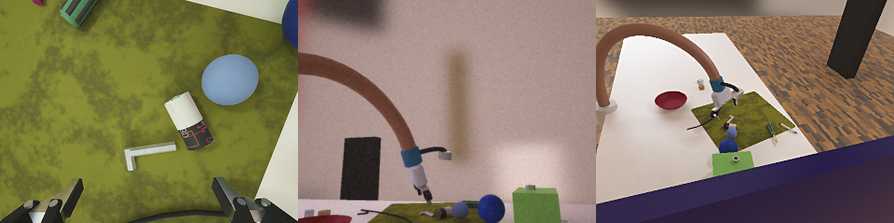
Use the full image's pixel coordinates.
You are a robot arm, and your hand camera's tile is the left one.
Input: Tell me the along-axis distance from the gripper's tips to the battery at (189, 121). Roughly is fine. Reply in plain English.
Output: About 3 centimeters along the axis.
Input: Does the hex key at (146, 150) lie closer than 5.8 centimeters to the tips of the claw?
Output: Yes.
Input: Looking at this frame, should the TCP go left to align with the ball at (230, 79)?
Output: No.
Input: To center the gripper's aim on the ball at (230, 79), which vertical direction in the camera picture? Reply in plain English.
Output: Up, toward the ball at (230, 79).
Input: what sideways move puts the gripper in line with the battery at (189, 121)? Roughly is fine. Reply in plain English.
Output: Estimate: 4 centimeters to the right.
